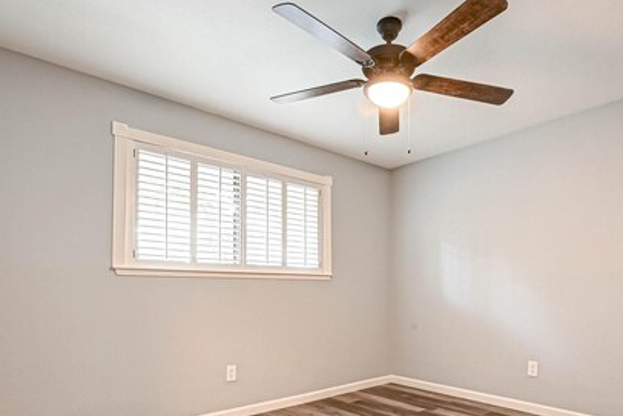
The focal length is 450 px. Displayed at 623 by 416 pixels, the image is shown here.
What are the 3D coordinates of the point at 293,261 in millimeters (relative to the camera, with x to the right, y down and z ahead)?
(-151, 515, 4207)

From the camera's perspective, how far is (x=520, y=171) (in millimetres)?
3915

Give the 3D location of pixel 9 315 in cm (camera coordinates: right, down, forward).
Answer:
(-178, 65, 278)

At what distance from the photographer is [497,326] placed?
3.87 metres

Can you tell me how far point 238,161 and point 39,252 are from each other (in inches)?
63.2

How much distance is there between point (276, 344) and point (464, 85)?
2.67 m

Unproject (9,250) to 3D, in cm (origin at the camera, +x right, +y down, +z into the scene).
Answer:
(-179, 27, 284)

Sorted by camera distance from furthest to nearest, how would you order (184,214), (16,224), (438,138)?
(438,138) → (184,214) → (16,224)

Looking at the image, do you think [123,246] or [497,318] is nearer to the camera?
[123,246]

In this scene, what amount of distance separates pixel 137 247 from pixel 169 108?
1107 millimetres

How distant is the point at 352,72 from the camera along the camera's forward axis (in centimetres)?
310

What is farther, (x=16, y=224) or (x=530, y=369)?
(x=530, y=369)

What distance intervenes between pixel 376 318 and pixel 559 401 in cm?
200

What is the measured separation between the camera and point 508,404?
3669 millimetres

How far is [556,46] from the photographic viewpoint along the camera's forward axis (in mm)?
2670

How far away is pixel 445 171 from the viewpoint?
460 centimetres

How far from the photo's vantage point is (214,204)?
3.73 m

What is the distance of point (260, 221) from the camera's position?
4.01 m

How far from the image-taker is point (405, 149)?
4.55 metres

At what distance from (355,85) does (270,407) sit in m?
2.78

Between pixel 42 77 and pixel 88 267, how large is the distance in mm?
1241

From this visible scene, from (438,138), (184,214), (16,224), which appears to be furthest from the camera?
(438,138)
